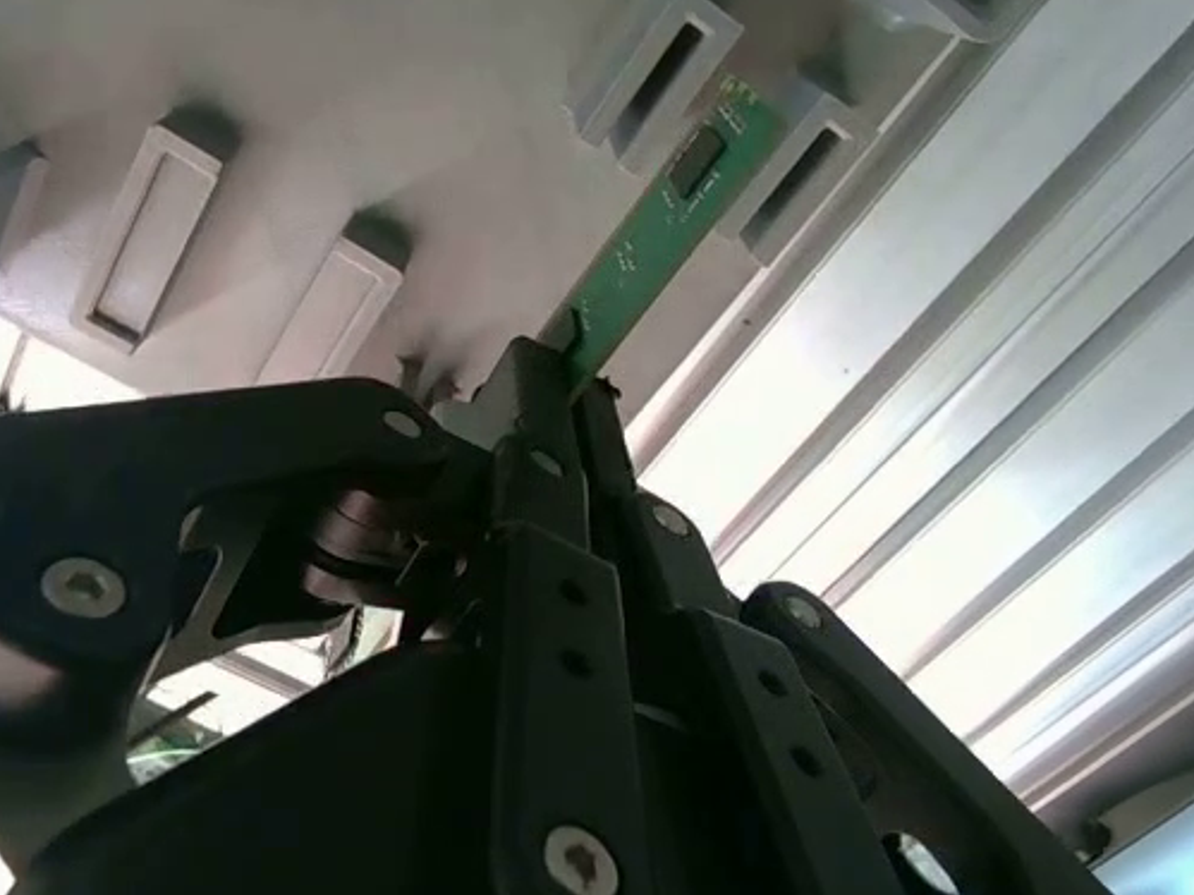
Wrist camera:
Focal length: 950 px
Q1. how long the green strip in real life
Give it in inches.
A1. 2.0

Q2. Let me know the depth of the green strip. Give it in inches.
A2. 6.2

